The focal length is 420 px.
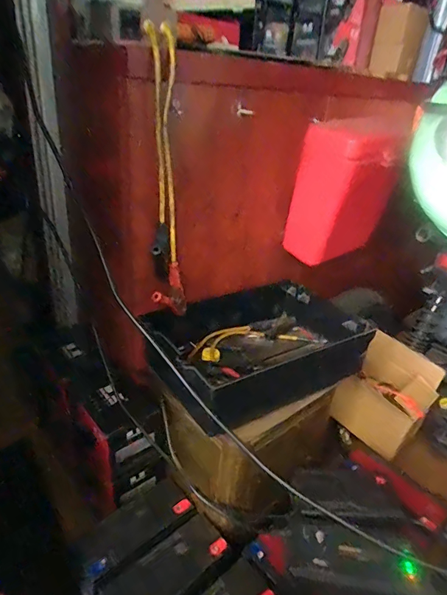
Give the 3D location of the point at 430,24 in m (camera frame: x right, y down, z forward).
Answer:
(0.466, -0.614, 0.935)

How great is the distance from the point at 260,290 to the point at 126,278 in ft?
0.864

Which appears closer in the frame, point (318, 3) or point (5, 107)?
point (5, 107)

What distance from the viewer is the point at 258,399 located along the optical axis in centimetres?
70.3

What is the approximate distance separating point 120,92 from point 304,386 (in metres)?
0.531

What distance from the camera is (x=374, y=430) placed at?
0.818 m

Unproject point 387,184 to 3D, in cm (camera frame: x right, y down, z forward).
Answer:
(28.1, -19.5, 71.6)

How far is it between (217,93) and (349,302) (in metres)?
0.580

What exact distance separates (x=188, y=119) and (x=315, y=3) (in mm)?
611

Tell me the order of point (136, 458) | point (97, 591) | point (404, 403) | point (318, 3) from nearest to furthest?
point (97, 591) → point (136, 458) → point (404, 403) → point (318, 3)

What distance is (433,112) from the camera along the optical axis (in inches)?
21.48

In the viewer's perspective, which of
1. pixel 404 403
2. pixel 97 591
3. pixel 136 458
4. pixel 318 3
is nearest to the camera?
pixel 97 591

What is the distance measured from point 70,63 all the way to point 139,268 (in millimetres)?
292

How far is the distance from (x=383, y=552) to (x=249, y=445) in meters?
0.220

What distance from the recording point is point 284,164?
2.310 ft

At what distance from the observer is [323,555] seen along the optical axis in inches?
21.52

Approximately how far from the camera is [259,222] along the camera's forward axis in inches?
29.47

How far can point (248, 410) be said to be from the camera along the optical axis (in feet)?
2.309

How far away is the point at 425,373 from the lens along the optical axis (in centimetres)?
81.5

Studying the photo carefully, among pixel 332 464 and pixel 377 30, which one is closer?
pixel 332 464

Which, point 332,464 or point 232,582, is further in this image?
point 332,464

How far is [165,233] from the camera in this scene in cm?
61.3

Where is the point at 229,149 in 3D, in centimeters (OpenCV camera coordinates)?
(1.0, -22.4, 62.8)
